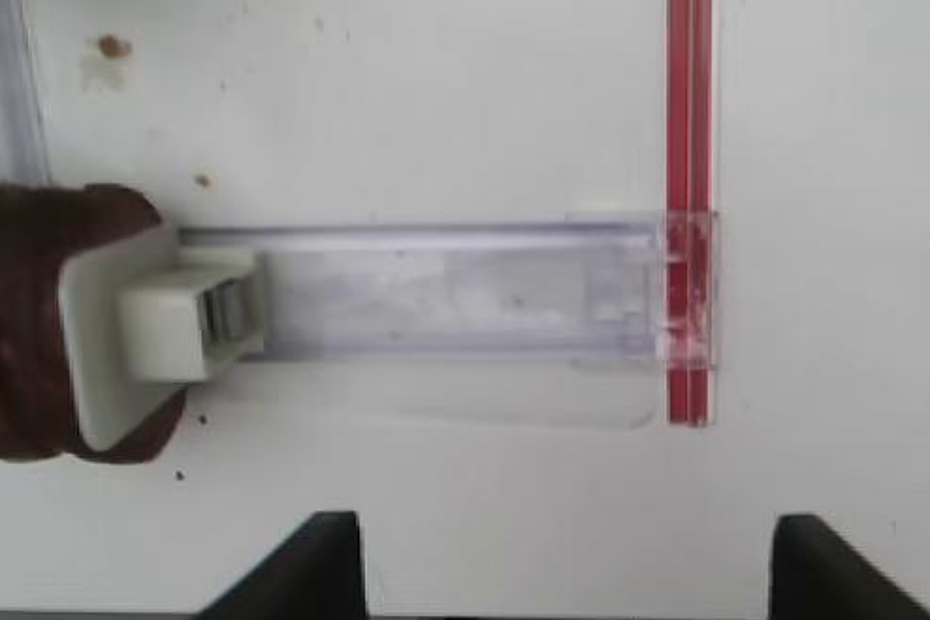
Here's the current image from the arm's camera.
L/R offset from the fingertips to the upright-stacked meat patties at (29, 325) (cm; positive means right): -10.6
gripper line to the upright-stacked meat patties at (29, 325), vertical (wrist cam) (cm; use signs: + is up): 0.8
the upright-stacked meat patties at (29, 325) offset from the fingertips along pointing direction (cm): 7.3
